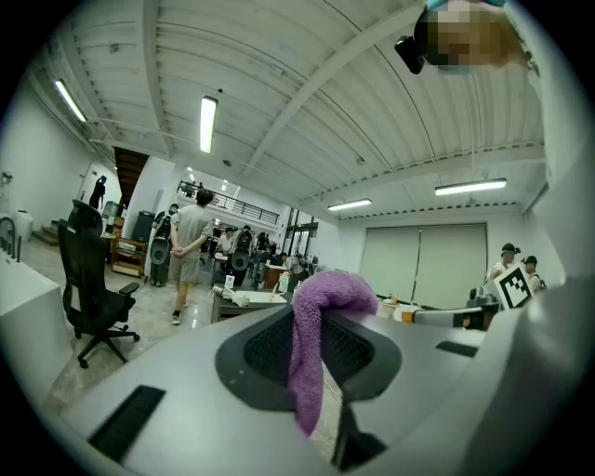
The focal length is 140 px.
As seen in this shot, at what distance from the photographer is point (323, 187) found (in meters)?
3.26

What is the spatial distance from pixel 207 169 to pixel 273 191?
1789 millimetres

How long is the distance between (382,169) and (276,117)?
74.19 inches

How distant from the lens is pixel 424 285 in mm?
2752

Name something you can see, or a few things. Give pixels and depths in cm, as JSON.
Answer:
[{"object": "cloth", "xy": [316, 334], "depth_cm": 8.6}, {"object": "cabinet", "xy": [244, 304], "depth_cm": 87.5}]

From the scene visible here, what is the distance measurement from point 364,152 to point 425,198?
1.96 meters

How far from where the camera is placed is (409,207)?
10.198ft

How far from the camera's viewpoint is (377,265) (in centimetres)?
392.7

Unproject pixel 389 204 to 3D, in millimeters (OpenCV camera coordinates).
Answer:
(2339, -825, 3299)

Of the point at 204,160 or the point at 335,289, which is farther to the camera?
the point at 204,160

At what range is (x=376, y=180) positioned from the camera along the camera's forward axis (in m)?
2.32

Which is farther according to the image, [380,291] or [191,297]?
[380,291]

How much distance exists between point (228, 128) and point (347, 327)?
274.1cm

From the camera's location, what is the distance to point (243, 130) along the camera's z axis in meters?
1.83

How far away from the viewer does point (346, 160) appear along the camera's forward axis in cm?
214.9

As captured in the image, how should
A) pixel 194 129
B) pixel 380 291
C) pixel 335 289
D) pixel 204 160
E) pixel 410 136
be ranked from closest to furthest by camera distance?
pixel 335 289 < pixel 410 136 < pixel 194 129 < pixel 204 160 < pixel 380 291

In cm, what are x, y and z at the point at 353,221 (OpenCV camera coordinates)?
(193.1, -52.5, 486.7)

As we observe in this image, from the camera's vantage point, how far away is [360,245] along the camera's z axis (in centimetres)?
447.3
